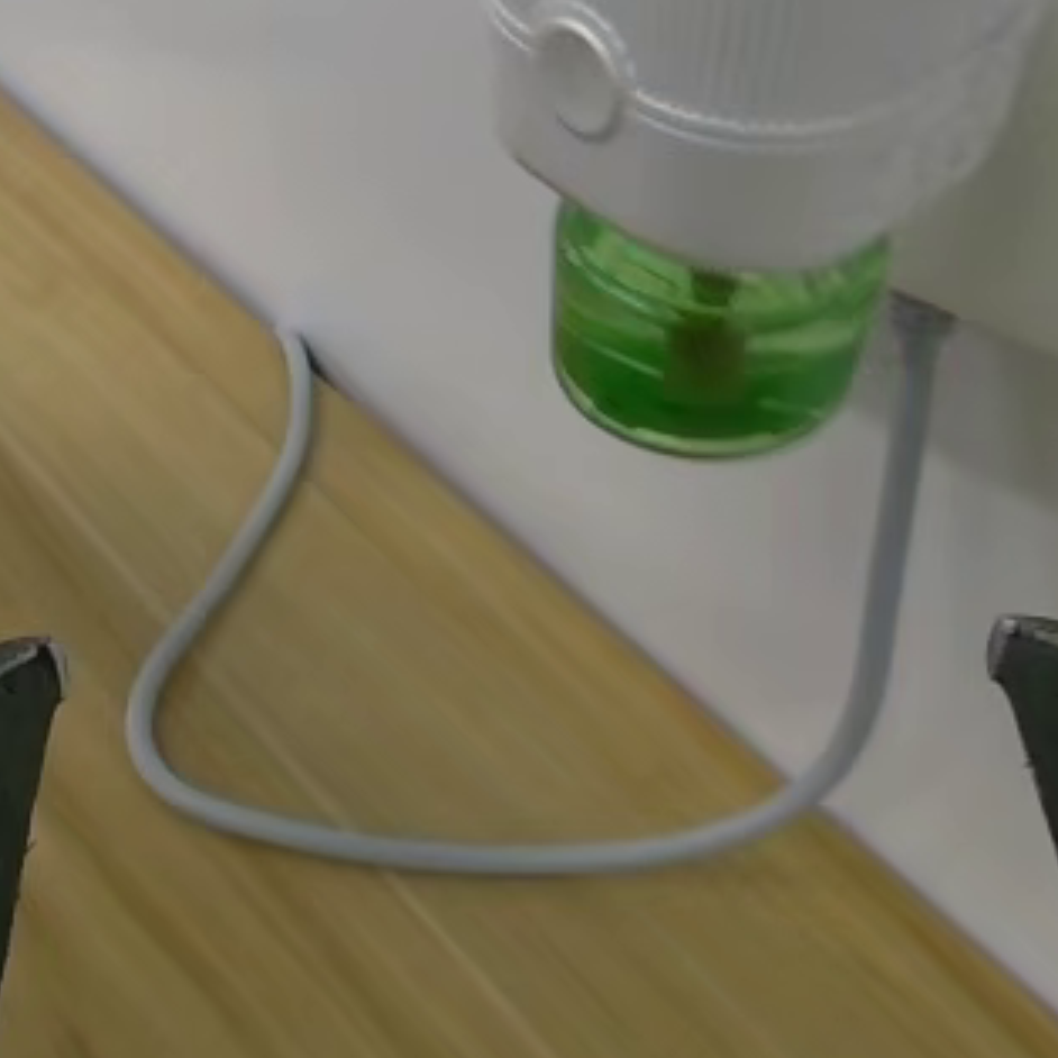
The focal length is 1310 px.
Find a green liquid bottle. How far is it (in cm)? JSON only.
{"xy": [685, 358], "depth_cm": 17.2}
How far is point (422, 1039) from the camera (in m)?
0.31
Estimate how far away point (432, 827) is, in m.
0.35
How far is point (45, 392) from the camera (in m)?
0.46
